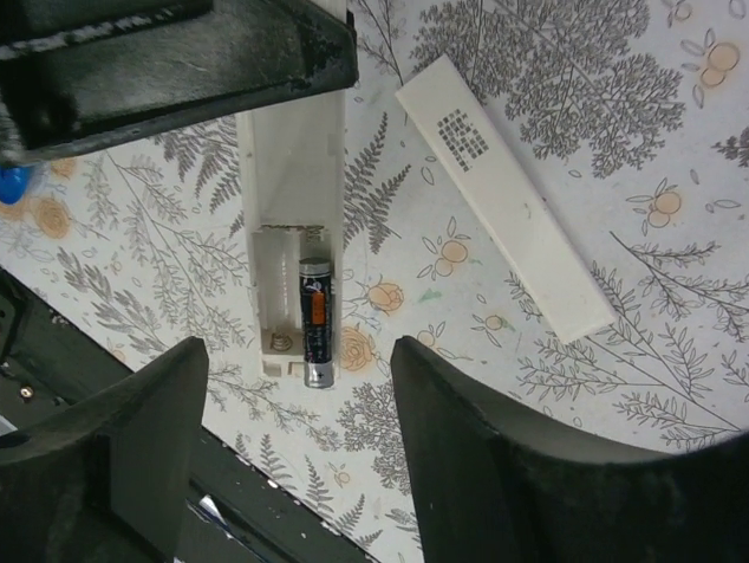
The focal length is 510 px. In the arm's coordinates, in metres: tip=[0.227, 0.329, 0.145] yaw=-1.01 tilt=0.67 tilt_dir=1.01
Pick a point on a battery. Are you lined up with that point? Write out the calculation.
Battery: pixel (316, 266)
Where the gripper would land if lowered straight down: (315, 328)
Error right in the image ≈ 0.001 m
Error up in the image ≈ 0.021 m
Image right, in the arm's axes = (cos(yaw), sin(yaw)) = (cos(-1.01), sin(-1.01)) = (0.532, -0.847)
Image up, in the arm's axes = (-sin(yaw), cos(yaw)) = (0.847, 0.532)
Move = error right × image right + error up × image up = 0.001 × (0.532, -0.847) + 0.021 × (0.847, 0.532) = (0.018, 0.010) m
Target = tip + move = (0.227, 0.329) + (0.018, 0.010) = (0.245, 0.339) m
Distance to move = √(0.018² + 0.010²) = 0.021 m
Lined up (within 0.02 m)? 0.021 ≥ 0.02, so no
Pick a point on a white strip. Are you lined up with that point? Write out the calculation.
White strip: pixel (437, 98)
Where the gripper would land if lowered straight down: (315, 328)
Error right in the image ≈ 0.023 m
Error up in the image ≈ 0.076 m
Image right, in the arm's axes = (cos(yaw), sin(yaw)) = (cos(-1.01), sin(-1.01)) = (0.532, -0.847)
Image up, in the arm's axes = (-sin(yaw), cos(yaw)) = (0.847, 0.532)
Move = error right × image right + error up × image up = 0.023 × (0.532, -0.847) + 0.076 × (0.847, 0.532) = (0.077, 0.021) m
Target = tip + move = (0.227, 0.329) + (0.077, 0.021) = (0.304, 0.350) m
Distance to move = √(0.077² + 0.021²) = 0.080 m
Lined up (within 0.02 m)? 0.080 ≥ 0.02, so no
